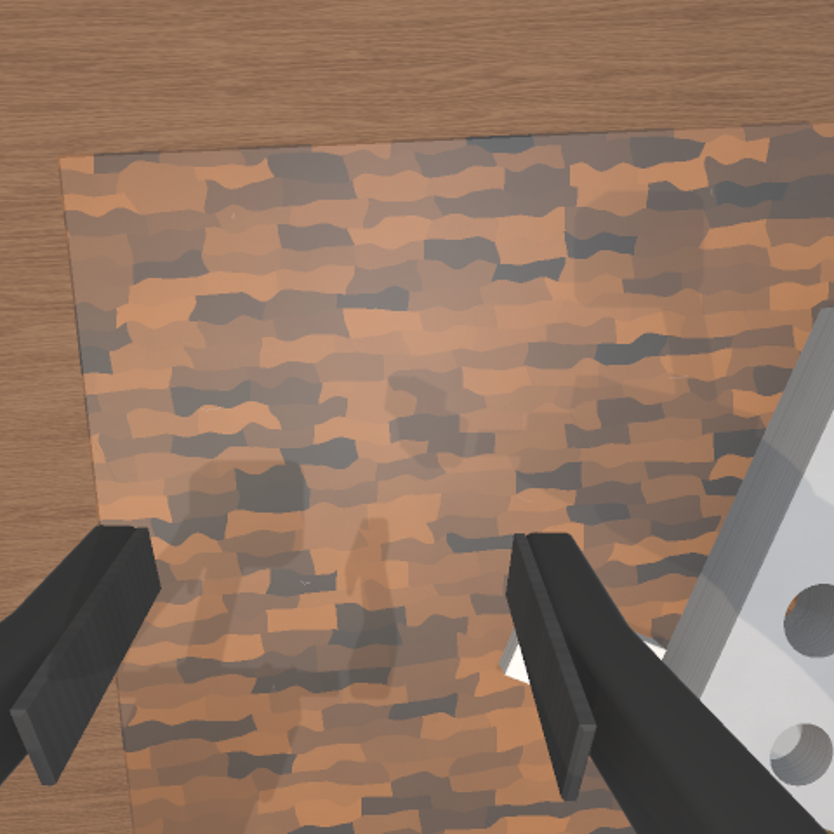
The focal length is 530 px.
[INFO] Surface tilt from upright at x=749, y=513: 0°
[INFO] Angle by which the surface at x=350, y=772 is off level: 0°
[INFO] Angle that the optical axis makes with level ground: 81°
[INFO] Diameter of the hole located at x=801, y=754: 0.03 metres
